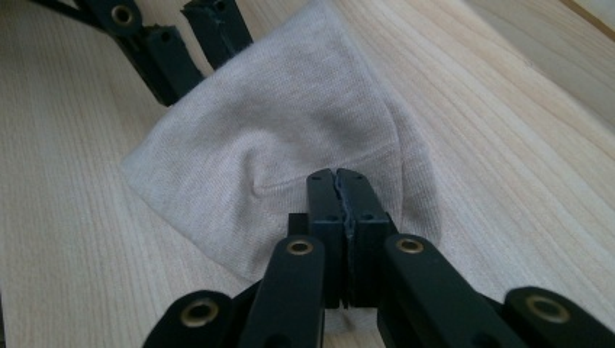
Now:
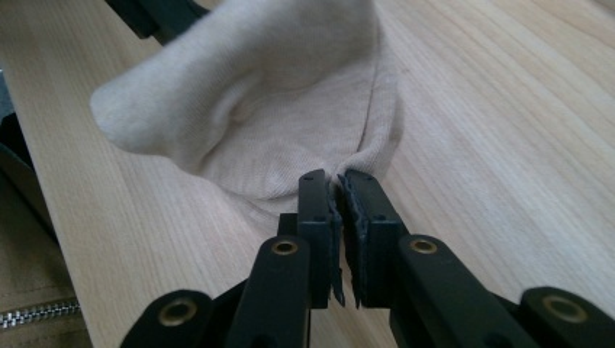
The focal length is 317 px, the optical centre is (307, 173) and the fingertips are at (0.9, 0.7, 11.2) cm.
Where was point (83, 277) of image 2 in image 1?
[18, 321]
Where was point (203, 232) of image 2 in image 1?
[169, 280]
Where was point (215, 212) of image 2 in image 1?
[185, 258]
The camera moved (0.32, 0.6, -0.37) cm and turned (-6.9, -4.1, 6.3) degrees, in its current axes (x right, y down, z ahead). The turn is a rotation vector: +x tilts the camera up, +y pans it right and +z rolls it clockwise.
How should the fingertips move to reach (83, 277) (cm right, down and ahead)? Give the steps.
Match in image 1: (18, 321)
Lens distortion: small
With the camera's turn undone = (18, 321) rotated by (6.9, 4.1, -6.3) degrees = (84, 296)
Shift in y = 296 - 277 = 19 px
Pixels from centre = 296 - 173 = 123 px
Depth = (focal length · move down - pixels from centre · move ahead) / shift = (317 · 0.6 - 123 · (-0.37)) / 19 = (190.2 - (-45.51)) / 19 = 235.71 / 19 = 12.4 cm
Right of the camera = (x - centre x) · depth / focal length = (83 - 307) · 12.4 / 317 = -8.8 cm
Down from the camera = (y - centre y) · depth / focal length = (277 - 173) · 12.4 / 317 = 4.1 cm
From the fingertips = (right, down, depth) - fingertips = (-8.8, 4.1, 12.4) - (0.9, 0.7, 11.2) = (-9.7, 3.4, 1.2) cm
Between the fingers? no
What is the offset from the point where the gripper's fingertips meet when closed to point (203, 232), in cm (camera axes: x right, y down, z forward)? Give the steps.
Match in image 1: (169, 280)
Lens distortion: small
With the camera's turn undone = (169, 280) rotated by (6.9, 4.1, -6.3) degrees = (209, 249)
Shift in y = 249 - 232 = 17 px
Pixels from centre = 249 - 173 = 76 px
Depth = (focal length · move down - pixels from centre · move ahead) / shift = (317 · 0.6 - 76 · (-0.37)) / 17 = (190.2 - (-28.12)) / 17 = 218.32 / 17 = 12.8 cm
Right of the camera = (x - centre x) · depth / focal length = (203 - 307) · 12.8 / 317 = -4.2 cm
Down from the camera = (y - centre y) · depth / focal length = (232 - 173) · 12.8 / 317 = 2.4 cm
From the fingertips = (right, down, depth) - fingertips = (-4.2, 2.4, 12.8) - (0.9, 0.7, 11.2) = (-5.1, 1.7, 1.6) cm
Between the fingers? no
